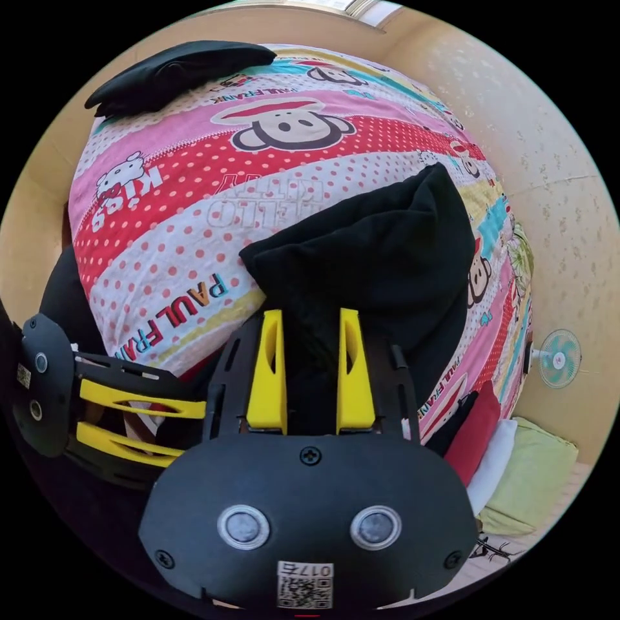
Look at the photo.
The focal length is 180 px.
How far away does point <172, 229> sit from the point where this was shot?
=> about 14.5 cm
How far away does point <259, 185> sit from the point where this was shot?
=> about 17.9 cm
How far away does point <183, 237> sit from the point where this was shot?
=> about 15.0 cm
How far away does point <177, 331> sit from the point where this was shot?
=> about 15.1 cm
How far away does point <250, 168> sit from the point where this was shot?
=> about 17.5 cm
